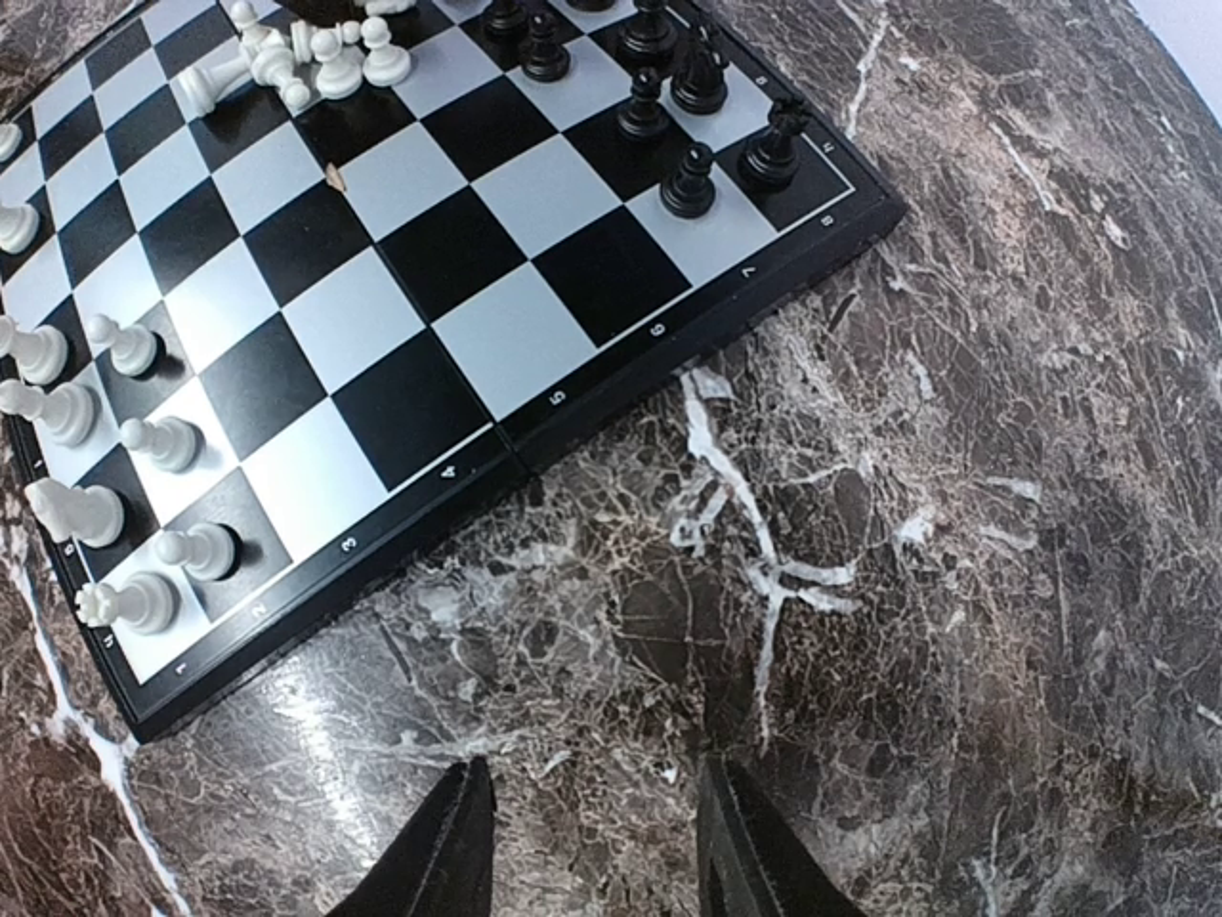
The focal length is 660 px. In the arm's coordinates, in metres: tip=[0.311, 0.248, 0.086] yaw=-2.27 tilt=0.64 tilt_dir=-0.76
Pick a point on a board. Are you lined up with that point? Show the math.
Board: at (497, 325)
Where the gripper would land, going straight down: (585, 707)
Error right in the image ≈ -0.023 m
Error up in the image ≈ 0.099 m
Image right, in the arm's axes = (cos(yaw), sin(yaw)) = (cos(-2.27), sin(-2.27)) = (-0.644, -0.765)
Image up, in the arm's axes = (-sin(yaw), cos(yaw)) = (0.765, -0.644)
Move = error right * image right + error up * image up = -0.023 * (-0.644, -0.765) + 0.099 * (0.765, -0.644) = (0.091, -0.046) m
Target = tip + move = (0.311, 0.248) + (0.091, -0.046) = (0.402, 0.202) m
Length of the move = sqrt(0.091^2 + (-0.046)^2) = 0.102 m
Lined up (within 0.02 m)? 0.102 >= 0.02, so no
